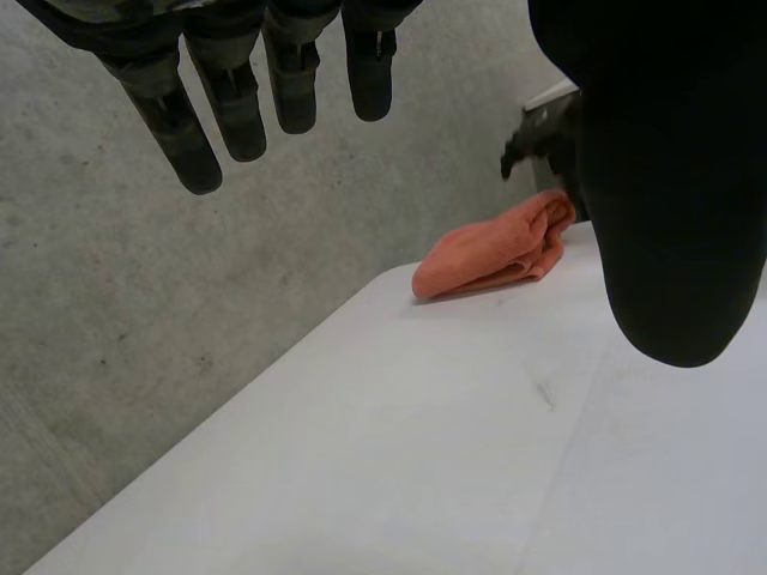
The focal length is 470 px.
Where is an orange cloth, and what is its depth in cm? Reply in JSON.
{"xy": [491, 253], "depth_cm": 60.7}
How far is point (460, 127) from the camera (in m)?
1.342
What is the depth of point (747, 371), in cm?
32.0
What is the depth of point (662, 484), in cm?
27.2
